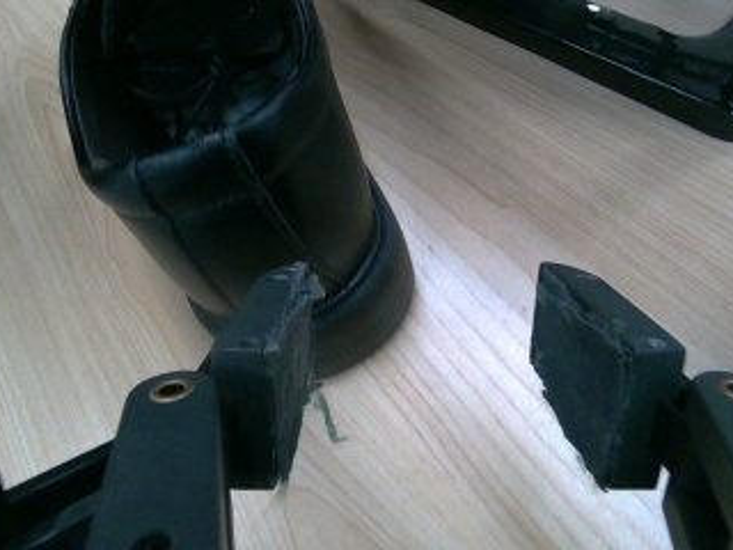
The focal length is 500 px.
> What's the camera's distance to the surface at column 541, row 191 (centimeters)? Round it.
Around 20cm
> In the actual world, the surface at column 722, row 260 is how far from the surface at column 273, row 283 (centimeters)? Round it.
Around 16cm
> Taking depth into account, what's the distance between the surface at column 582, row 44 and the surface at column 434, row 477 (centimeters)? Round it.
Around 19cm
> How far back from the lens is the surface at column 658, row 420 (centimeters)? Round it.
Around 7cm
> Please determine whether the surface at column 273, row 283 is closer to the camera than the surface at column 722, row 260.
Yes
